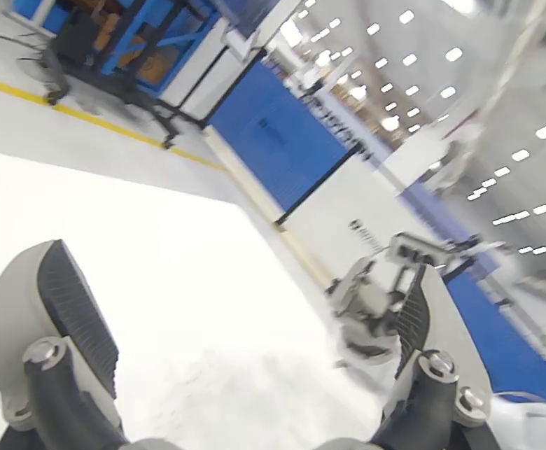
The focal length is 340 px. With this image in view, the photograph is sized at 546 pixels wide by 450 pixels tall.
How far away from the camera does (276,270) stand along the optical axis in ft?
2.626

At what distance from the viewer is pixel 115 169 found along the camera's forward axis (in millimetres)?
1957

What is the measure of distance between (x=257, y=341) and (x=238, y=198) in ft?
9.427

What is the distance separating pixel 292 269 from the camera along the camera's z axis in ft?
10.403

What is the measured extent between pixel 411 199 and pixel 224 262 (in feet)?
9.726

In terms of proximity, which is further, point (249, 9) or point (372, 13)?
point (372, 13)

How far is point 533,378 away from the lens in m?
2.802

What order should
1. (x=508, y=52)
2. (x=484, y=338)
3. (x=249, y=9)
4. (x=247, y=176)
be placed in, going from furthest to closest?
1. (x=508, y=52)
2. (x=247, y=176)
3. (x=484, y=338)
4. (x=249, y=9)

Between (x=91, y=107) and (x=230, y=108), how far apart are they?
1.866 m

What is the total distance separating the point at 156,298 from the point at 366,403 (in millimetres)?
524

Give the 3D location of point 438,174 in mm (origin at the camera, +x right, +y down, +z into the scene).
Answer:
(2834, -858, 5903)

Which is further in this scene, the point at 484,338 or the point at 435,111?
the point at 435,111

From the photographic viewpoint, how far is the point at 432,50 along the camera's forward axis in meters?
5.261

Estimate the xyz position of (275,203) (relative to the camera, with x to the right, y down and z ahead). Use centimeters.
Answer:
(2.6, -23.2, 369.5)

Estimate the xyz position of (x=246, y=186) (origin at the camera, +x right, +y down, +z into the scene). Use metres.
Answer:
(-0.295, -0.428, 3.810)

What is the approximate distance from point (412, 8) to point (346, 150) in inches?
128.75

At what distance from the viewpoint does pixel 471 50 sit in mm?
4950

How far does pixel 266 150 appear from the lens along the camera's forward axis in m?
3.704

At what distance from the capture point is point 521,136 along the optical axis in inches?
199.78

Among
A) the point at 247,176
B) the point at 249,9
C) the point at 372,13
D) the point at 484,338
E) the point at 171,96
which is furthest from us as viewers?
the point at 372,13

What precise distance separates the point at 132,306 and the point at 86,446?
13.45 inches

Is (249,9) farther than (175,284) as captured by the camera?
Yes

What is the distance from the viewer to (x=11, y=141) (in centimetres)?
143.2
